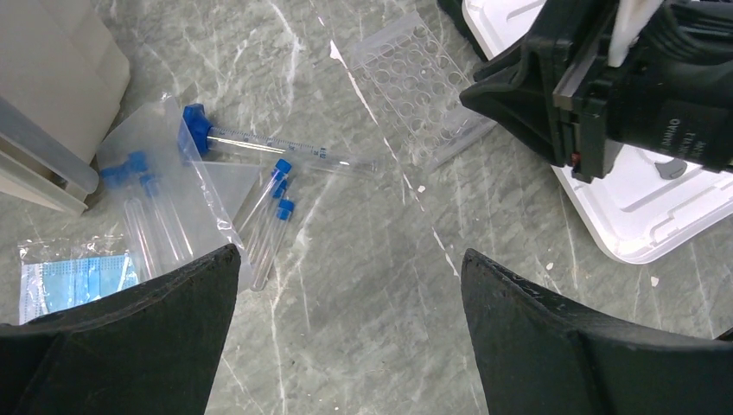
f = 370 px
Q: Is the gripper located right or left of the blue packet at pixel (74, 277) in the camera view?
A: Right.
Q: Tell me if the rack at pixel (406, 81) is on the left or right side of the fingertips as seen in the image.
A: Right.
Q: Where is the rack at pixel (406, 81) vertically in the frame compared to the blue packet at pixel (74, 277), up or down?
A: Up.
